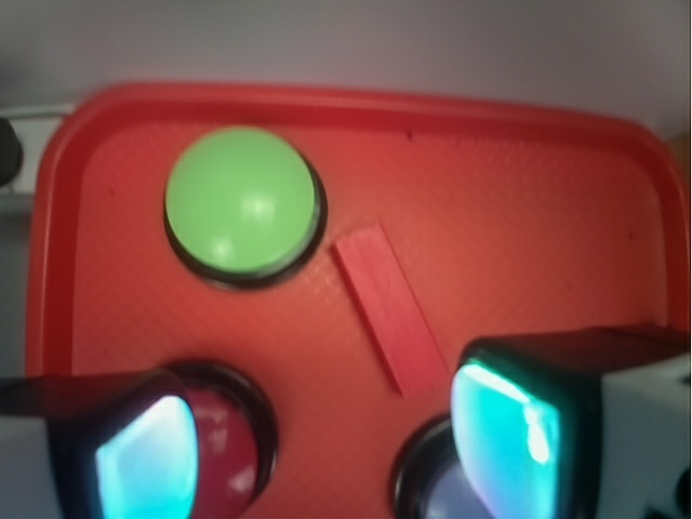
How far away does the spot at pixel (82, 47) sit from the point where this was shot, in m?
0.158 meters.
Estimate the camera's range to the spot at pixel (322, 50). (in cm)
16.9 centimeters.
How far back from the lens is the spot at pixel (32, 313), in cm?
17.0 centimeters.
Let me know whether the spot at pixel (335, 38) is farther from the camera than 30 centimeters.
No.
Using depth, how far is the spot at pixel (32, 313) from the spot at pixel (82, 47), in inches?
5.3 inches.
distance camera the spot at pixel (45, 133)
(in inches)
7.7 inches.
